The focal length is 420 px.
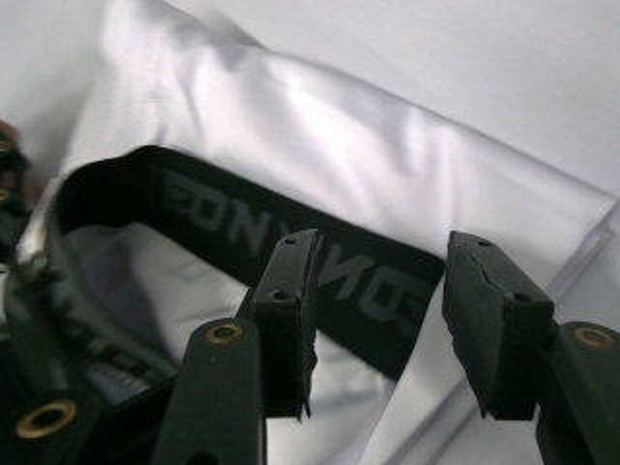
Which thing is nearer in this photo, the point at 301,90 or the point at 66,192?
the point at 301,90

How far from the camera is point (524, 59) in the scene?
120 mm

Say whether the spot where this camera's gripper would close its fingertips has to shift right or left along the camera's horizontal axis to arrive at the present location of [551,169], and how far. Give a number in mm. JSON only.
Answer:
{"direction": "right", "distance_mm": 48}

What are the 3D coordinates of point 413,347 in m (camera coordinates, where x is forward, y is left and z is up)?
(0.097, -0.024, -0.027)

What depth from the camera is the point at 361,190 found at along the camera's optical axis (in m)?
0.132

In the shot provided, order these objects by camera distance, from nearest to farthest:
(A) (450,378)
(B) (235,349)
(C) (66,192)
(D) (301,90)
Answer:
(B) (235,349) < (A) (450,378) < (D) (301,90) < (C) (66,192)

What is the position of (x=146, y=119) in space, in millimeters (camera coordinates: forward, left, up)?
(185, 70, 48)

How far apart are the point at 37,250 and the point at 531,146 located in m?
0.176

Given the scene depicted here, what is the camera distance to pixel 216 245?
167 millimetres

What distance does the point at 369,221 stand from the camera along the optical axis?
0.122m

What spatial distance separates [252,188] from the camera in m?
0.158

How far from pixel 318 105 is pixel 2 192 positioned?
0.459 ft

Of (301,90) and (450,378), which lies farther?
(301,90)

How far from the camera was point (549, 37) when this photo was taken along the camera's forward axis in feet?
0.385

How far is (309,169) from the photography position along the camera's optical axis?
0.146 metres

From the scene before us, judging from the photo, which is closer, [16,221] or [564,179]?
[564,179]

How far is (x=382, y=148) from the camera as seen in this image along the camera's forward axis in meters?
0.136

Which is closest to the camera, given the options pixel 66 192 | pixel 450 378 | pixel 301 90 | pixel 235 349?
pixel 235 349

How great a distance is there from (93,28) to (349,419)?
0.286m

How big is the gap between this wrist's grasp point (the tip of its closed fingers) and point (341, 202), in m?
0.028

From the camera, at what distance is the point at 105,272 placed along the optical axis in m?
0.191

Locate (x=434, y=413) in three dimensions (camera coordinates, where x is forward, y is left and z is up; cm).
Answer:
(9.1, -2.8, -4.0)

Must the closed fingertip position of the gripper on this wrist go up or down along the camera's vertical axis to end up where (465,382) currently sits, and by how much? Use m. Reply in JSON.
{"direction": "down", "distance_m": 0.026}

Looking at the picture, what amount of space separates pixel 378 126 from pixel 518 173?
1.84 inches

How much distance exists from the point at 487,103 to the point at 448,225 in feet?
0.137

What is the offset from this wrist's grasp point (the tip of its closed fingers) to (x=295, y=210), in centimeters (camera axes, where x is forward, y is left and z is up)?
(3.0, 2.2, 1.4)

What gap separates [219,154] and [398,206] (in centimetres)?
8.0
